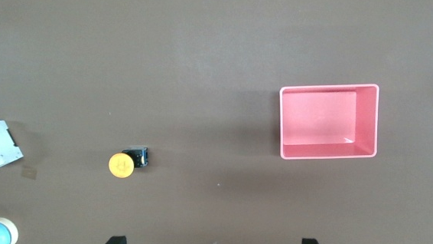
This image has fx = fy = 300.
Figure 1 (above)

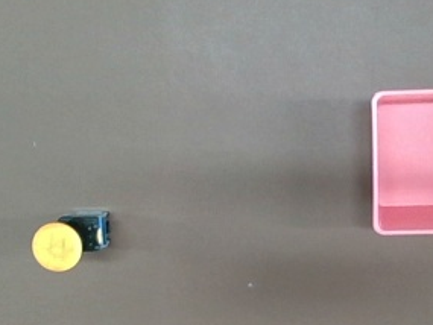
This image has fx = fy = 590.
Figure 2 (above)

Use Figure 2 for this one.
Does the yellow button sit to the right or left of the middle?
left
